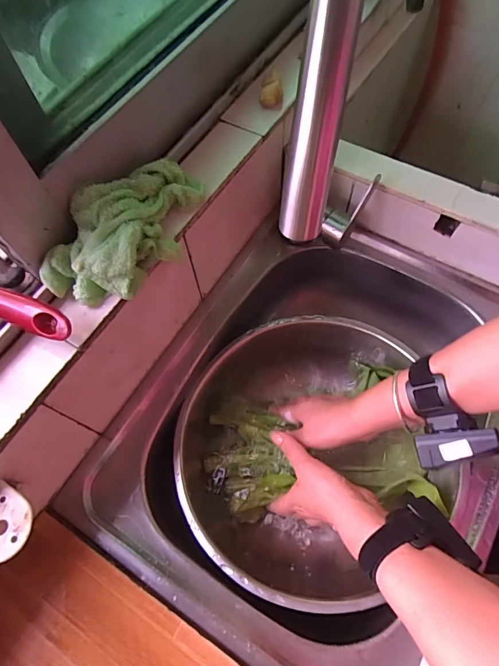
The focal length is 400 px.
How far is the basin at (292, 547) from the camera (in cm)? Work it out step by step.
Opposite edges: (292, 317), (292, 610)
Actual size ≈ 36.2 cm
Size in the image = 610 - 317 = 293 px
Distance from the camera = focal length × actual size / size in the image = 400 × 36.2 / 293 = 49.4 cm
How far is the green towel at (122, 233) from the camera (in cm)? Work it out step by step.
Opposite edges: (163, 158), (91, 308)
Actual size ≈ 14.8 cm
Size in the image = √((163 - 91)² + (308 - 158)²) = 166 px
Distance from the camera = focal length × actual size / size in the image = 400 × 14.8 / 166 = 35.7 cm
